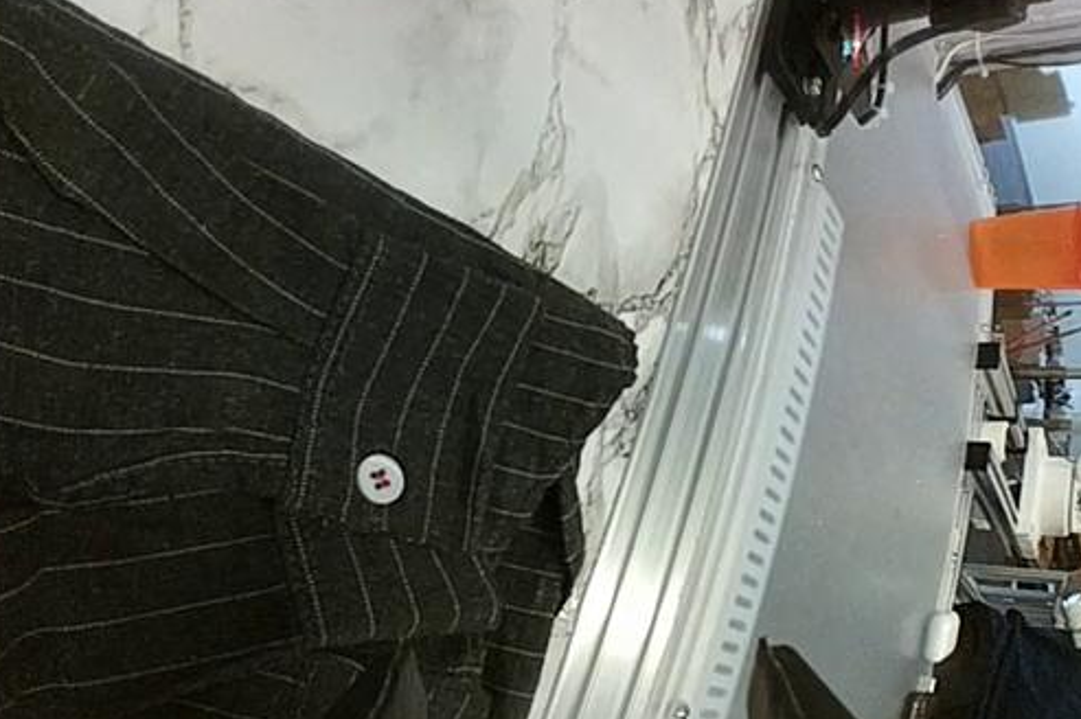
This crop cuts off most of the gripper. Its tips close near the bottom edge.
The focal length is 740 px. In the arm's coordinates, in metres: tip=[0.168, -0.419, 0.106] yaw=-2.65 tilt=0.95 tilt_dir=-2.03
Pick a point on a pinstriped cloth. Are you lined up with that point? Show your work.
Pinstriped cloth: pixel (154, 318)
Spot straight below the gripper: (329, 576)
Error right in the picture ≈ -0.033 m
Error up in the picture ≈ 0.053 m
Picture right, in the arm's axes = (cos(yaw), sin(yaw)) = (cos(-2.65), sin(-2.65)) = (-0.882, -0.472)
Picture up, in the arm's axes = (-sin(yaw), cos(yaw)) = (0.472, -0.882)
Move = error right * picture right + error up * picture up = -0.033 * (-0.882, -0.472) + 0.053 * (0.472, -0.882) = (0.054, -0.031) m
New position = tip + move = (0.168, -0.419) + (0.054, -0.031) = (0.222, -0.450) m
Length of the move = sqrt(0.054^2 + (-0.031)^2) = 0.062 m
Lined up (within 0.02 m)? 0.062 >= 0.02, so no
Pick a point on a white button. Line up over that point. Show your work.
White button: pixel (378, 474)
Spot straight below the gripper: (329, 576)
Error right in the picture ≈ 0.017 m
Error up in the picture ≈ 0.019 m
Picture right, in the arm's axes = (cos(yaw), sin(yaw)) = (cos(-2.65), sin(-2.65)) = (-0.882, -0.472)
Picture up, in the arm's axes = (-sin(yaw), cos(yaw)) = (0.472, -0.882)
Move = error right * picture right + error up * picture up = 0.017 * (-0.882, -0.472) + 0.019 * (0.472, -0.882) = (-0.006, -0.025) m
New position = tip + move = (0.168, -0.419) + (-0.006, -0.025) = (0.162, -0.444) m
Length of the move = sqrt((-0.006)^2 + (-0.025)^2) = 0.026 m
Lined up to begin with (within 0.02 m)? 0.026 >= 0.02, so no
